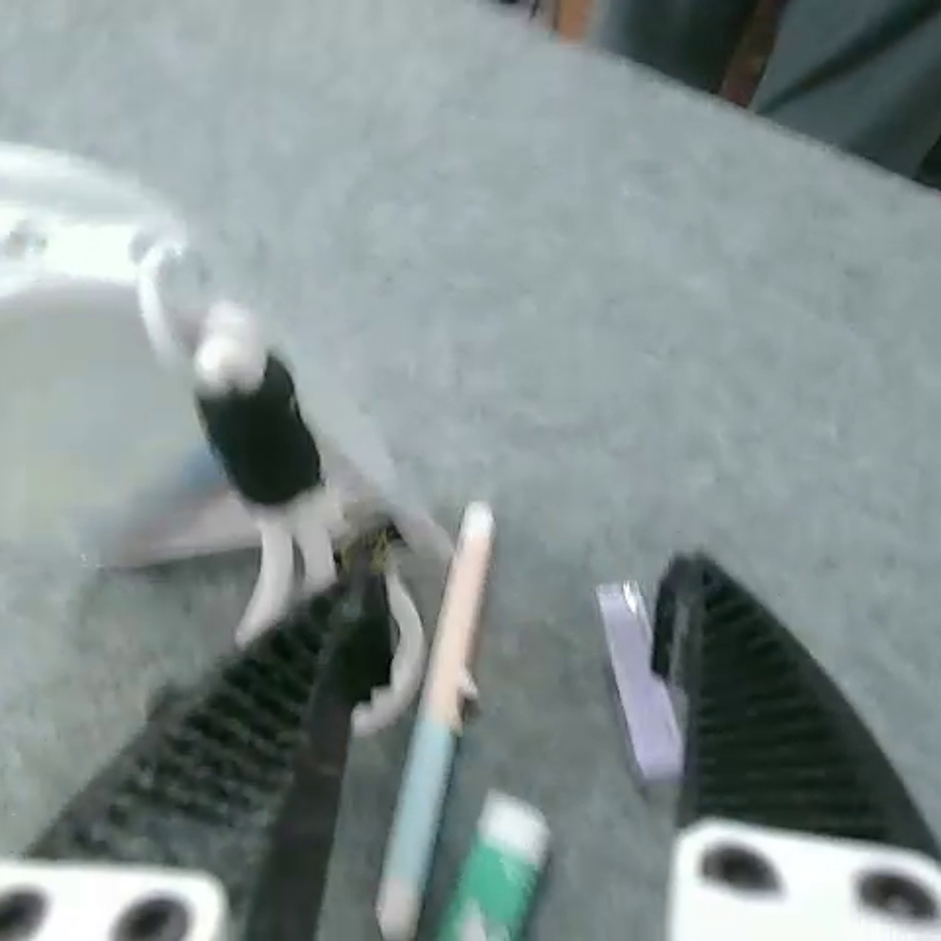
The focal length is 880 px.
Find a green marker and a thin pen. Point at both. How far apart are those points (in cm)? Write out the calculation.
Green marker: pixel (496, 881), depth ~ 25.4 cm
Thin pen: pixel (436, 704), depth ~ 28.1 cm
Offset in the image plane ~ 4.7 cm
Depth offset = 28.1 - 25.4 = 2.7 cm
Total distance = sqrt(offset in the image plane**2 + depth offset**2) = sqrt(4.7**2 + 2.7**2) = 5.4 cm
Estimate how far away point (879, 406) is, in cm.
34.9
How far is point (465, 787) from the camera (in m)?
0.28
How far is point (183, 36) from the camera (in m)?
0.44
